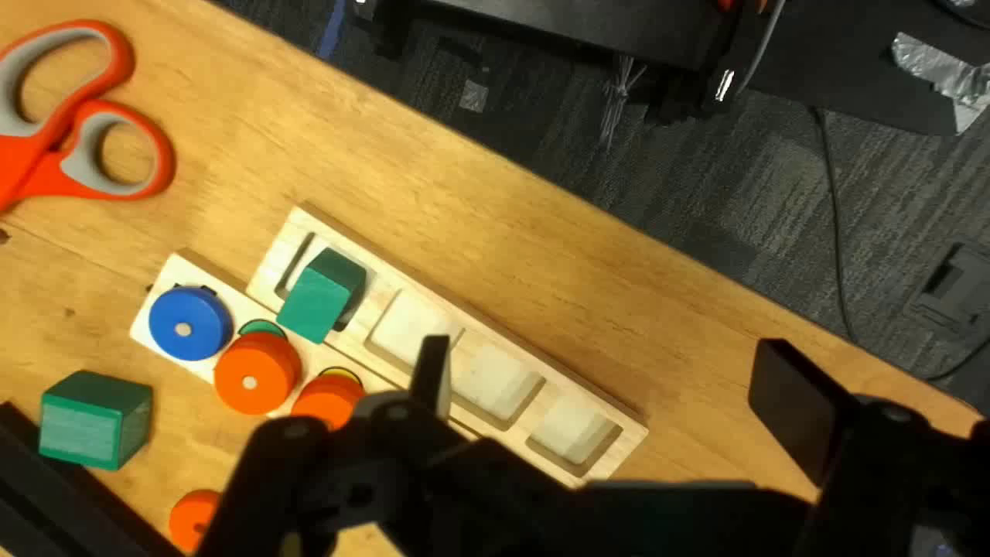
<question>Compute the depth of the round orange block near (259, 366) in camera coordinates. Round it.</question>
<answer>roughly 27 centimeters</answer>
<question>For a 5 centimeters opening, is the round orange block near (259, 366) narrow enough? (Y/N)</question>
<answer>Y</answer>
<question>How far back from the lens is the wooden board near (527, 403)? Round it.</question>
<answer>roughly 30 centimeters</answer>
